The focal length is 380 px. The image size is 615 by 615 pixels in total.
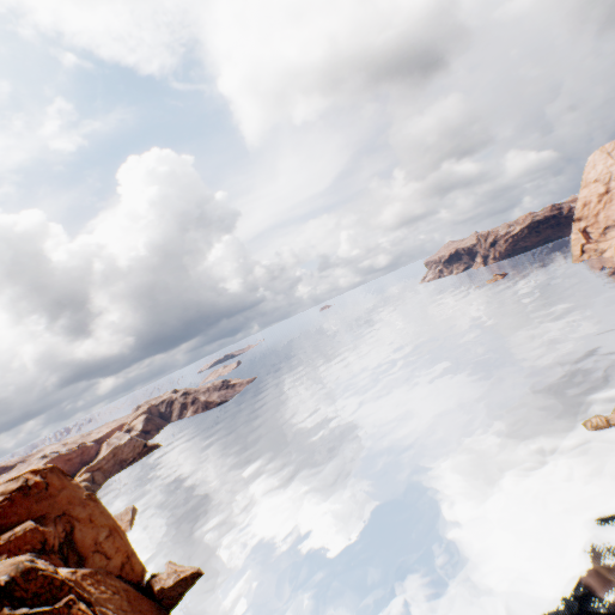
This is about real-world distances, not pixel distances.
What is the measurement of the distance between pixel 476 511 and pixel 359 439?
27129 millimetres

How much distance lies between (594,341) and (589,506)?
1411 inches

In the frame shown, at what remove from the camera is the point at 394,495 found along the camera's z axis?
145 feet

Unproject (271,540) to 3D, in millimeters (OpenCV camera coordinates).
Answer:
(-4343, 27916, 46995)

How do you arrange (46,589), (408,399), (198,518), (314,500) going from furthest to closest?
(408,399) > (198,518) > (314,500) > (46,589)

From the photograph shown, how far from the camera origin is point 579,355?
56089 millimetres

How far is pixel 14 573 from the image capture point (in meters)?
30.1

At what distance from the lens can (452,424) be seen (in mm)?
53840

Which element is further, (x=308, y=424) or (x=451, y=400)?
(x=308, y=424)

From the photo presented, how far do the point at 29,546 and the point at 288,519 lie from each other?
2785 centimetres

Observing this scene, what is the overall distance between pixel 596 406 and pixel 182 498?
2654 inches

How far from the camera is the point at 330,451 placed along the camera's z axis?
6297cm

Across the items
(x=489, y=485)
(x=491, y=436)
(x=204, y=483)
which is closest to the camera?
(x=489, y=485)

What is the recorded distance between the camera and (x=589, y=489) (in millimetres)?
32960

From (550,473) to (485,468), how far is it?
6561 mm

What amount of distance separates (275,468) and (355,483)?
20428mm

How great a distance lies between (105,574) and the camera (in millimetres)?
41941

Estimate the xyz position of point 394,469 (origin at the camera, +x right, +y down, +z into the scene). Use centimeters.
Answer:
(1110, 2071, 4956)

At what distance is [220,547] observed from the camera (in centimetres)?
5053

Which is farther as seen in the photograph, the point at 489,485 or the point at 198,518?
the point at 198,518

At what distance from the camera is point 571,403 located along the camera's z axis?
150ft

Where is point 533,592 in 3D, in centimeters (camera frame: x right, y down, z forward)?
(1556, 1968, 2703)

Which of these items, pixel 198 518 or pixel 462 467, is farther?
pixel 198 518
